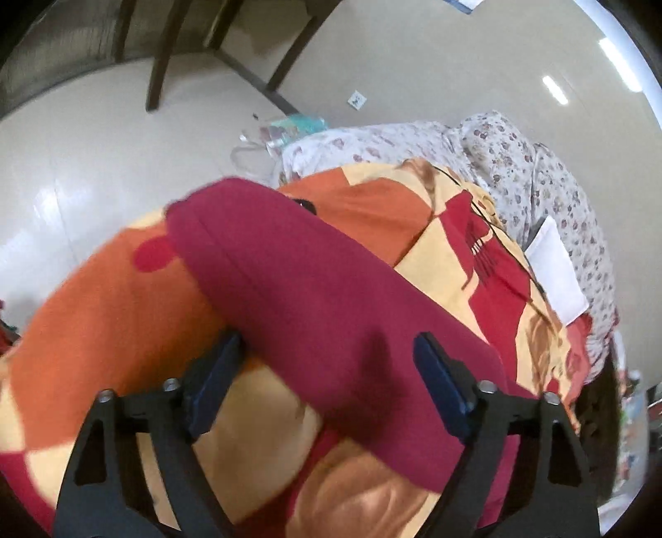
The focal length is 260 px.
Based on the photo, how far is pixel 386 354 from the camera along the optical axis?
4.41 inches

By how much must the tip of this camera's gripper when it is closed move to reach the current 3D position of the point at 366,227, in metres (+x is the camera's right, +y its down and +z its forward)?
(0.027, -0.063, 0.038)

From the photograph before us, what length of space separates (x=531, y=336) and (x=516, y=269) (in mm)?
110

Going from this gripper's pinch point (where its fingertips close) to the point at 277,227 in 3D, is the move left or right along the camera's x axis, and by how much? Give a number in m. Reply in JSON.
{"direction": "left", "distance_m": 0.024}

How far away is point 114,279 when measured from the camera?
0.084 m

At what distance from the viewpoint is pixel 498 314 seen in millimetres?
214

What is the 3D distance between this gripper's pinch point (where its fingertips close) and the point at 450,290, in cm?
10.1

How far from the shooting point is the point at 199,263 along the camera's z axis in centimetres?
10.5

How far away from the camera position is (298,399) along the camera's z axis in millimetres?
98

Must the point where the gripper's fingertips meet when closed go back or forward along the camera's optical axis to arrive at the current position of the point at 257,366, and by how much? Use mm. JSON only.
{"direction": "back", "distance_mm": 31}

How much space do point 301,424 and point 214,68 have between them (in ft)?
5.942

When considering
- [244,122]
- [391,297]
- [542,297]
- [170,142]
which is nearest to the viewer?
[391,297]

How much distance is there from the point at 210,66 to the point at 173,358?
1802 millimetres

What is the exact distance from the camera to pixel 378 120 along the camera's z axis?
1.075 m

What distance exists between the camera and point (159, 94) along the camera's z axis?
0.685 metres

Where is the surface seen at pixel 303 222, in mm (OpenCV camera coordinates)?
(-12, -24, 130)

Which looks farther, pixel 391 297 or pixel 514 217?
pixel 514 217

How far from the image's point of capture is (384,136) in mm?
417

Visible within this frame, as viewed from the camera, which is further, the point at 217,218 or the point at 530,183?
the point at 530,183

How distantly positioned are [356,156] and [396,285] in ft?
0.858

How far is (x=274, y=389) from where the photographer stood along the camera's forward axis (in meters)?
0.096

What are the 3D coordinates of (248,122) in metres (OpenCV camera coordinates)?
(-0.377, -0.704, 1.034)

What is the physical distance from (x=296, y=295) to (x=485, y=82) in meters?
1.205

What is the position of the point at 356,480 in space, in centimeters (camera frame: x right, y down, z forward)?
(1.4, 9.6, 8.7)

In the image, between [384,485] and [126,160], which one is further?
[126,160]

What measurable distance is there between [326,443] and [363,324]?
59 mm

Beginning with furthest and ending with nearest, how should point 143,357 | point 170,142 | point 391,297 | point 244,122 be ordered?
point 244,122 → point 170,142 → point 391,297 → point 143,357
